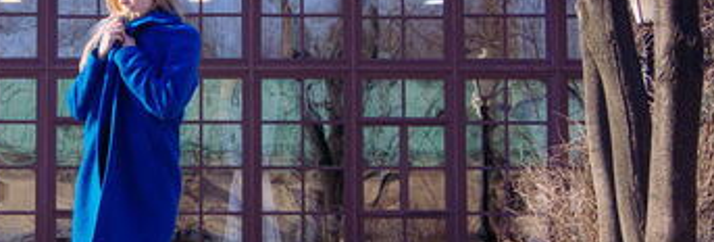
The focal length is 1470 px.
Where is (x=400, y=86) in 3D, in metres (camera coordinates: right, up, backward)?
(0.46, 0.37, -15.89)

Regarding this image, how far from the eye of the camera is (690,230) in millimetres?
9609

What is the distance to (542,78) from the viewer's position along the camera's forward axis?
16.1m

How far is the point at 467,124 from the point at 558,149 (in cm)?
157

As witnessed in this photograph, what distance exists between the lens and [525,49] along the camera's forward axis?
53.0 feet

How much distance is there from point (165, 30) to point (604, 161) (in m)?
6.48

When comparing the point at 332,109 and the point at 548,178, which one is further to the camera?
the point at 332,109

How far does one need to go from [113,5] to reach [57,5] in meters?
11.3

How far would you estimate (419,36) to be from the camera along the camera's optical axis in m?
16.0

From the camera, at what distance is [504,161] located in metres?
15.9

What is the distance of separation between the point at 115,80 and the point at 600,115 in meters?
6.47

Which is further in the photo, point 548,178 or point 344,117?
point 344,117

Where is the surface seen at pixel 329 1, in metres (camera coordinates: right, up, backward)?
(-0.29, 1.28, -15.87)

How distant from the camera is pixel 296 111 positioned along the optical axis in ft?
51.5

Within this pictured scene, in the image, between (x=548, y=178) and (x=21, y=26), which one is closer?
(x=548, y=178)

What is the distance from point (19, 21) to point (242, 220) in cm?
317

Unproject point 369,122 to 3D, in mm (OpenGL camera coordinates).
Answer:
(127, -12, -15754)

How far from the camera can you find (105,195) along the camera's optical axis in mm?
4027

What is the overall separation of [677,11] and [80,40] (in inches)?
304

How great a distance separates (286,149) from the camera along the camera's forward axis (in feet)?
51.3

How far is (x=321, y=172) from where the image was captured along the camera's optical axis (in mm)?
15625
